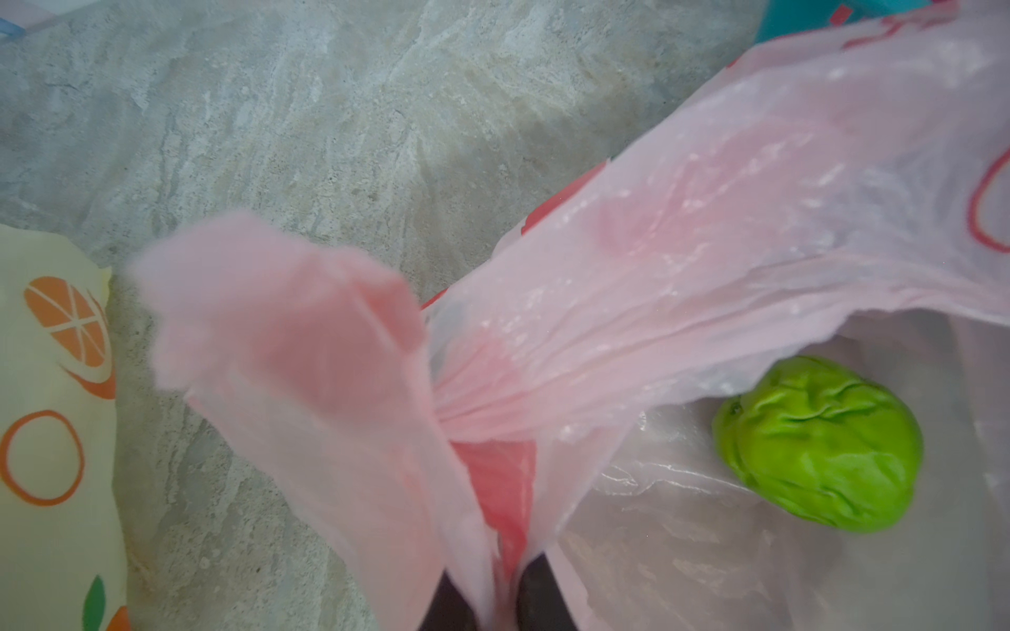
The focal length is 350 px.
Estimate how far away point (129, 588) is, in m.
0.195
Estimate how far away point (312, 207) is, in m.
0.240
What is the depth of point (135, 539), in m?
0.200
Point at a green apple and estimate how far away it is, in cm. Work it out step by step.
Pixel: (820, 441)
Opposite edges: (787, 510), (856, 373)
Apparent size = sqrt((856 - 787)^2 + (510 - 373)^2) = 153 px
Physical size: about 6.3 cm
Depth = focal length * physical size / apparent size = 350 * 6.3 / 153 = 14.4 cm
